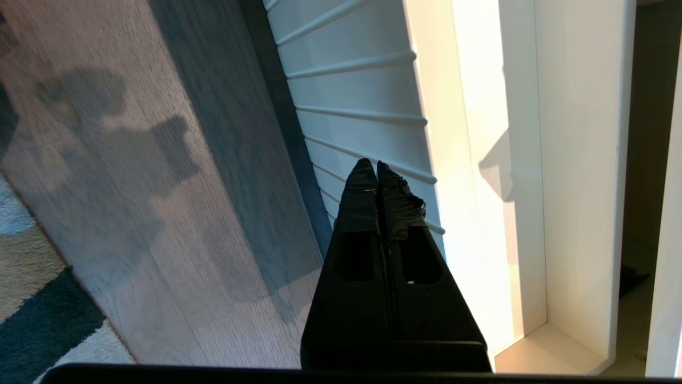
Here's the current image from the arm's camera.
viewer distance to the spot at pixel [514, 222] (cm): 33.5
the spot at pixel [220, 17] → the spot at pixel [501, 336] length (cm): 51.1
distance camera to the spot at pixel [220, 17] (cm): 44.2
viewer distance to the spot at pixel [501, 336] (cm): 37.4
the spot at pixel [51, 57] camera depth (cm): 38.2
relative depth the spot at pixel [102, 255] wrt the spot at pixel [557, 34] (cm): 18.3
